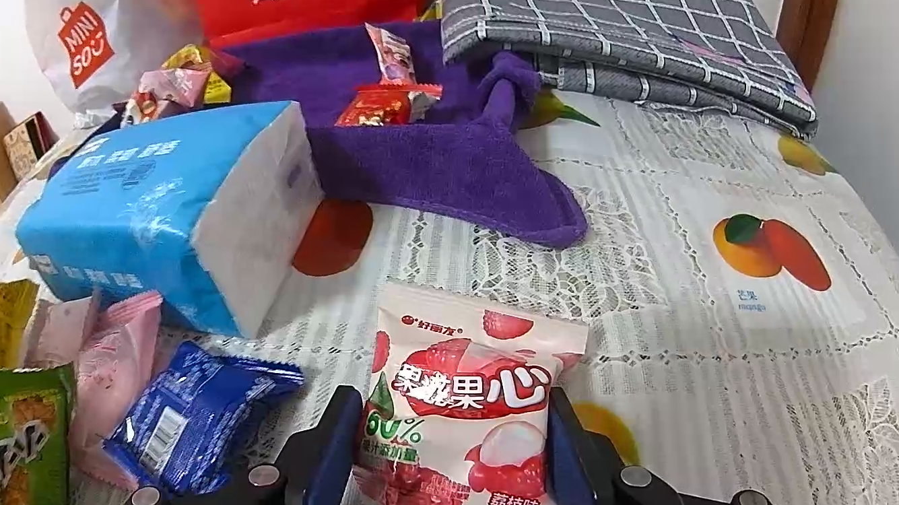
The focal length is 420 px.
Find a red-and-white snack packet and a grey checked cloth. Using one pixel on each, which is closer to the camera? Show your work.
Red-and-white snack packet: pixel (450, 450), depth ≈ 9.8 cm
Grey checked cloth: pixel (608, 21), depth ≈ 26.1 cm
Depths: 9.8 < 26.1
Closer: red-and-white snack packet
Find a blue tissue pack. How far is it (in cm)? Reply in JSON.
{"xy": [196, 207], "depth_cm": 11.1}
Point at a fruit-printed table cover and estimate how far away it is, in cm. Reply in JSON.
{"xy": [769, 349], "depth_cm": 13.0}
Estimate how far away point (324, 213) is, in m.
0.188
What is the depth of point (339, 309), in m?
0.153
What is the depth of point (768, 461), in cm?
10.2
